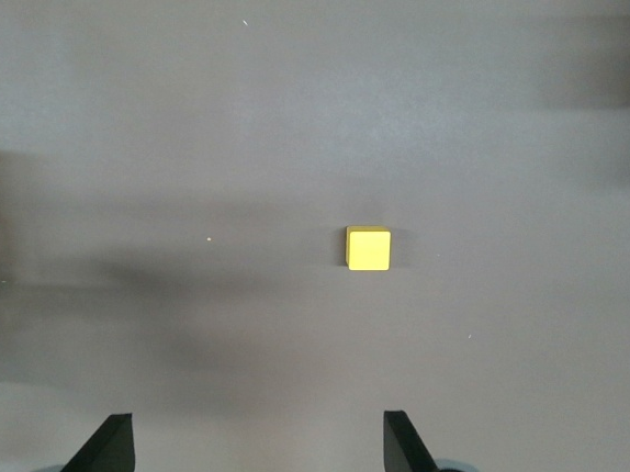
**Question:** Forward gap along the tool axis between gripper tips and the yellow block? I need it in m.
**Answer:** 0.371 meters

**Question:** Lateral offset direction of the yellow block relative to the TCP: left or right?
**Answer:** right

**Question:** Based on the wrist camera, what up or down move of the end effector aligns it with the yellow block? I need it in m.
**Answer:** up 0.036 meters

